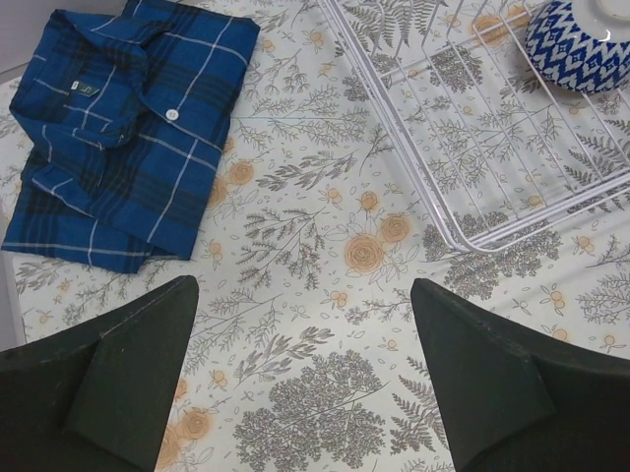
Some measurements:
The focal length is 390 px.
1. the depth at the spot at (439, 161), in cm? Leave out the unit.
40.4
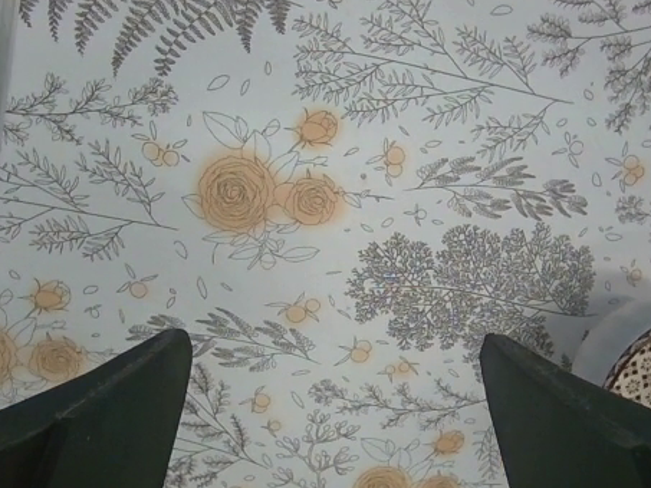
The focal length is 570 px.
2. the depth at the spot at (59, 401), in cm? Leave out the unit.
9.4
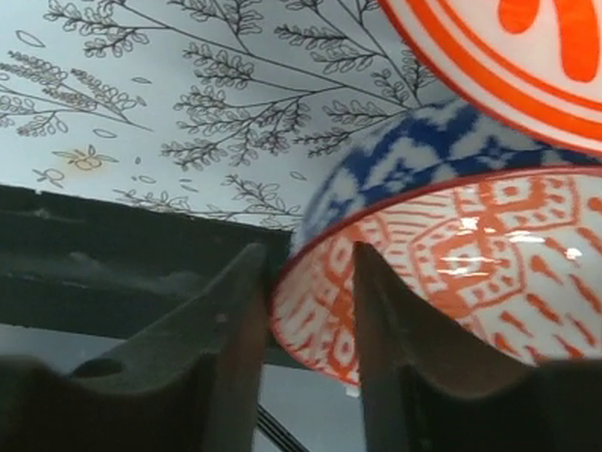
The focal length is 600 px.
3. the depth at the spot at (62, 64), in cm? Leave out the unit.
15.8
